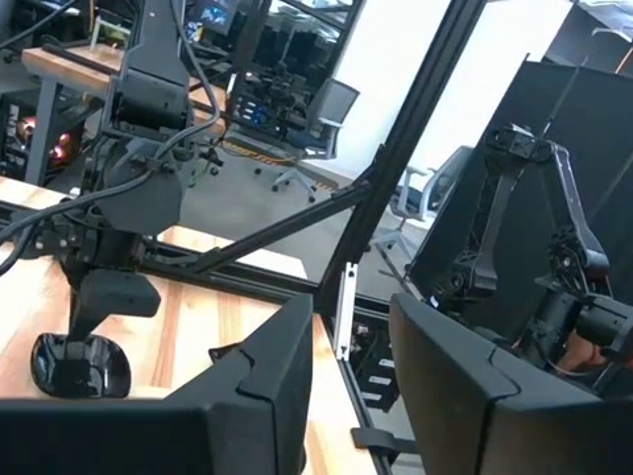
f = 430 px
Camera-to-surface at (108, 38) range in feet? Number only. 6.9
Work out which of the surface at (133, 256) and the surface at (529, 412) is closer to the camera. surface at (529, 412)
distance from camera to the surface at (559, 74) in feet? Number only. 7.9
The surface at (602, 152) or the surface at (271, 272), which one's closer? surface at (271, 272)
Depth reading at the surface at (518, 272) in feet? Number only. 7.4
